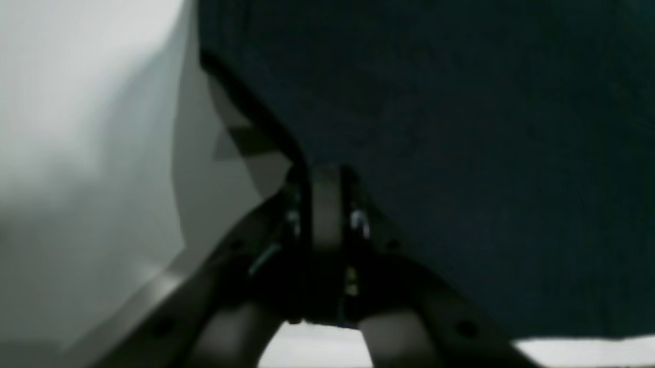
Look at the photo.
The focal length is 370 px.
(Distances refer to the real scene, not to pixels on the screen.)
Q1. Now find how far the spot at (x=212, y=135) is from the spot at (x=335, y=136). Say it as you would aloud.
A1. Fifty-six millimetres

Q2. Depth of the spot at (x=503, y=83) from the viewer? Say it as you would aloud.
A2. One hundred eighty-five millimetres

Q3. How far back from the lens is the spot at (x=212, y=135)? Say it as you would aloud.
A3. One hundred sixty-four millimetres

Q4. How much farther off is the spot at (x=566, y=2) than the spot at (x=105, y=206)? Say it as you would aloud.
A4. Sixty-five millimetres

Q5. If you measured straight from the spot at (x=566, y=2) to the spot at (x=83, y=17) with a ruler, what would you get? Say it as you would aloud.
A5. Two hundred forty-two millimetres

